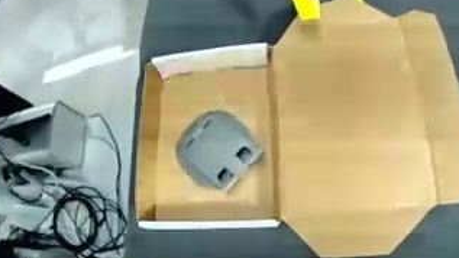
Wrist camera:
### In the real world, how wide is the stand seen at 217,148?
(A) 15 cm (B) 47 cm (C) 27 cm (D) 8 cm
D

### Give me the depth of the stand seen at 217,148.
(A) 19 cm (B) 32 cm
B

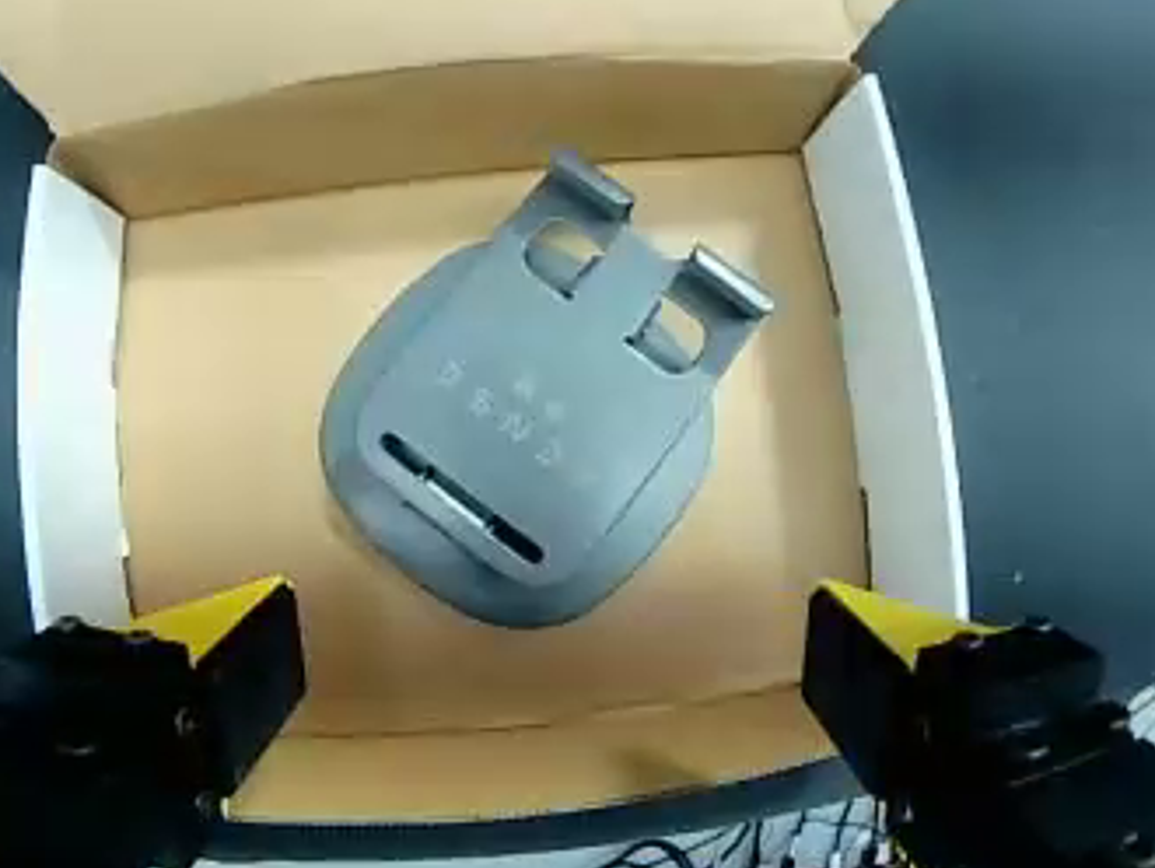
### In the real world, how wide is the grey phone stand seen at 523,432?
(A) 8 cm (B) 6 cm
A

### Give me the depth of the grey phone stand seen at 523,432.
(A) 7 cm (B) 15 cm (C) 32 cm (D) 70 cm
B

